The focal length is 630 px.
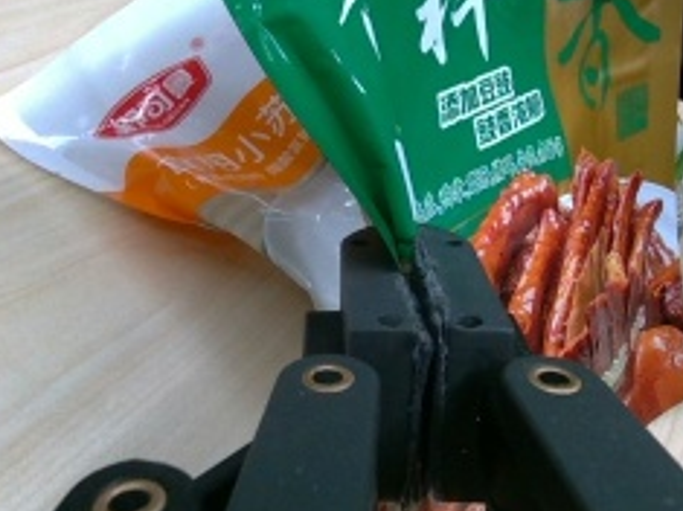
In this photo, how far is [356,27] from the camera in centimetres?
8.7

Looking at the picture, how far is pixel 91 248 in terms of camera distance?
19.6cm

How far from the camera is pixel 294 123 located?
0.21 metres

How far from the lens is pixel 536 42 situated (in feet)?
0.44

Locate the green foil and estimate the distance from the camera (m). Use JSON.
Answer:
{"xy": [414, 50], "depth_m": 0.098}

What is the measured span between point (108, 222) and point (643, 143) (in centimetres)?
16.0

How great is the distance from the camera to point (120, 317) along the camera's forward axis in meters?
0.18

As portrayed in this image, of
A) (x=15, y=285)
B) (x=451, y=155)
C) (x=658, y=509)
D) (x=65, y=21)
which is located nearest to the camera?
(x=658, y=509)

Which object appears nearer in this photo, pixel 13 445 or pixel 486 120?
pixel 486 120

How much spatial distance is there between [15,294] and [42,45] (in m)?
0.13

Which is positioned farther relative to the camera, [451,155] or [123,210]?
[123,210]

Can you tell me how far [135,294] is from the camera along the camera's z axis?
0.19 m

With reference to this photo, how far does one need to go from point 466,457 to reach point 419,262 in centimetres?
2.8

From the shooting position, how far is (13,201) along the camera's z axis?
0.20 metres

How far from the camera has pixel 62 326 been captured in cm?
17.6

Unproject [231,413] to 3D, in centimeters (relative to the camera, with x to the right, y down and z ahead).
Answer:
(-3.0, 4.3, 17.2)

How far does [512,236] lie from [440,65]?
36 mm

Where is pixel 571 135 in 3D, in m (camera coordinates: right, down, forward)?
(0.050, -0.026, 0.136)
